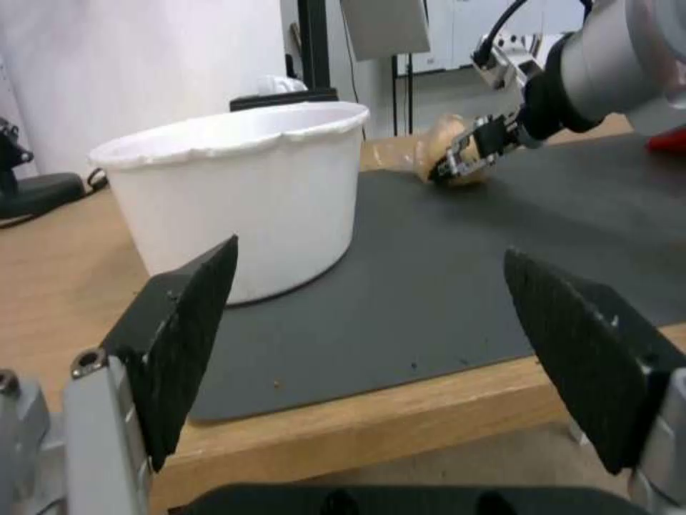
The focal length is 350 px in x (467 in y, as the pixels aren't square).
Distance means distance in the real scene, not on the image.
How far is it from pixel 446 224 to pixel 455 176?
3.59 inches

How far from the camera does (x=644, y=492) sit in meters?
0.075

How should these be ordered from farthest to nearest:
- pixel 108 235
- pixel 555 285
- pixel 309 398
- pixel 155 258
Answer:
pixel 108 235 → pixel 155 258 → pixel 309 398 → pixel 555 285

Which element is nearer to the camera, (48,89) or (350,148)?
(350,148)

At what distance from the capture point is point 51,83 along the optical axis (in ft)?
2.273

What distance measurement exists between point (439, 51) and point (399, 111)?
1.567ft

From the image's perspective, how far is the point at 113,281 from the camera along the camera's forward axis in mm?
325

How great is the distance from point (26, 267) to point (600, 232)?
0.581m

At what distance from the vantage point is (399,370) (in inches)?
7.86

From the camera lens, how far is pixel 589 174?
0.445 meters

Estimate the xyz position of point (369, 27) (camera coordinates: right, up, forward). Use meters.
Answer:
(0.148, 0.931, 1.856)

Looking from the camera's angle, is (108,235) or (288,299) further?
(108,235)

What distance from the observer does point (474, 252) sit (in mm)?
301

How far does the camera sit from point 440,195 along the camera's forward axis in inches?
16.87

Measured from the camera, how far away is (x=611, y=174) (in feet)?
1.437

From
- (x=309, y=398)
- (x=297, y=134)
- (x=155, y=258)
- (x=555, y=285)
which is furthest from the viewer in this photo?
(x=155, y=258)

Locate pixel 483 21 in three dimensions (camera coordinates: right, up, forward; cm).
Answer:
(112.4, 141.2, 273.9)

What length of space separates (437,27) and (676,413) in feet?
9.967

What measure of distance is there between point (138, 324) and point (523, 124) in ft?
1.250

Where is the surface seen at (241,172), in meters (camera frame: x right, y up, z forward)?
(-0.064, 0.041, 0.222)

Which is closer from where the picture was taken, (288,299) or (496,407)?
(496,407)

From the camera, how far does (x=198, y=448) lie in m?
0.178

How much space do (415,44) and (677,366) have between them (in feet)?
6.198
